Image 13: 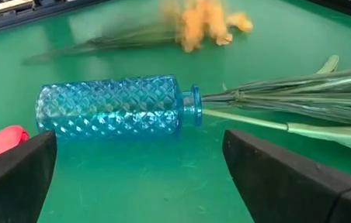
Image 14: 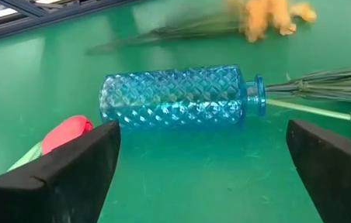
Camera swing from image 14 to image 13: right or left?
Right.
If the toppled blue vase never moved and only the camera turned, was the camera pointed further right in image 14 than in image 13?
No.
